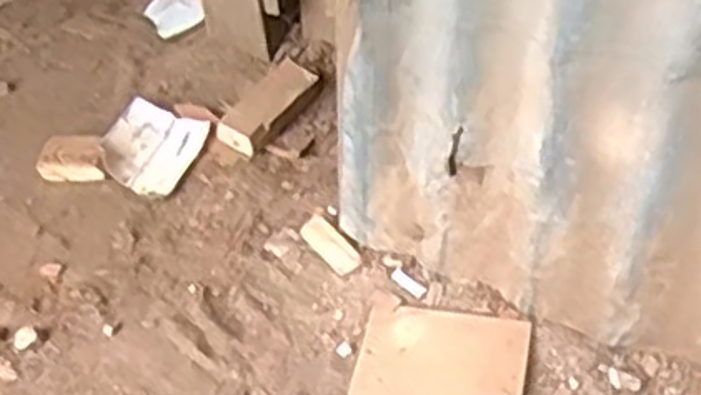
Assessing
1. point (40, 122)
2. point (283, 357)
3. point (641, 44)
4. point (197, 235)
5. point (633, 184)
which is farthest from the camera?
point (40, 122)

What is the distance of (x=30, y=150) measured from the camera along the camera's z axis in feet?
3.493

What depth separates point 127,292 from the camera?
91.8cm

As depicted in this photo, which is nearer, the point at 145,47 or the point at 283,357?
the point at 283,357

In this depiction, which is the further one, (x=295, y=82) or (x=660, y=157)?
(x=295, y=82)

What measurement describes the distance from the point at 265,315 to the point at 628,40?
0.409 m

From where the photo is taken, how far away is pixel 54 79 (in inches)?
45.48

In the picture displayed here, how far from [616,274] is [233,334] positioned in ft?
1.097

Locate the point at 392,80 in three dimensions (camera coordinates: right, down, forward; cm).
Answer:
(3.3, -9.2, 78.2)

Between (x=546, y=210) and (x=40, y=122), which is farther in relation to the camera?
(x=40, y=122)

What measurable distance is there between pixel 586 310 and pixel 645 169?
151mm

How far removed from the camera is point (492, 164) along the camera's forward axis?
78.5cm

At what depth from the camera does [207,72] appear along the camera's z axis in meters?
1.114

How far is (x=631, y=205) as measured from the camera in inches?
29.45

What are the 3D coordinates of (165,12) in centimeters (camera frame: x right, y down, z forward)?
(-22.2, -22.2, 119.2)

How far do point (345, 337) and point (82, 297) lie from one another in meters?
0.245

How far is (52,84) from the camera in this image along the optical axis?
114.1 cm

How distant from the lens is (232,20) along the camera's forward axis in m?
1.094

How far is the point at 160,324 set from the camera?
895mm

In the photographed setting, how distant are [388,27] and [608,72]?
16.7cm

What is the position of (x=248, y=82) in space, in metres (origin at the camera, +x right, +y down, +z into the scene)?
(-0.109, -0.123, 1.066)

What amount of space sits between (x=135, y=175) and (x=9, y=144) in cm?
16.9

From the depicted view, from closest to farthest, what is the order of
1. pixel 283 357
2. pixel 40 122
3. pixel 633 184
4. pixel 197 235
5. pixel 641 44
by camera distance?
pixel 641 44 → pixel 633 184 → pixel 283 357 → pixel 197 235 → pixel 40 122
